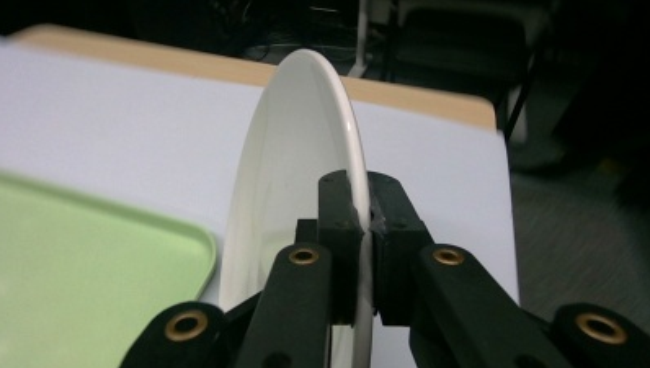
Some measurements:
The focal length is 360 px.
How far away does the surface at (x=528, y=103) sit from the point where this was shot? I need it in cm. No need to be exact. 161 centimeters
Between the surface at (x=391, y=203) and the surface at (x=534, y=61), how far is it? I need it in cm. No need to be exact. 115 centimeters
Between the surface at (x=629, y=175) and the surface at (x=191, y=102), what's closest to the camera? the surface at (x=191, y=102)
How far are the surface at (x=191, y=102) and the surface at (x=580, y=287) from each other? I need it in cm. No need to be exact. 114 centimeters
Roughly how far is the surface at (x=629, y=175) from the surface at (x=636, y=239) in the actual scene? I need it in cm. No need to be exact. 24 centimeters
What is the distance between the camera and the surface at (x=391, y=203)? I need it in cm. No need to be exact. 9 centimeters
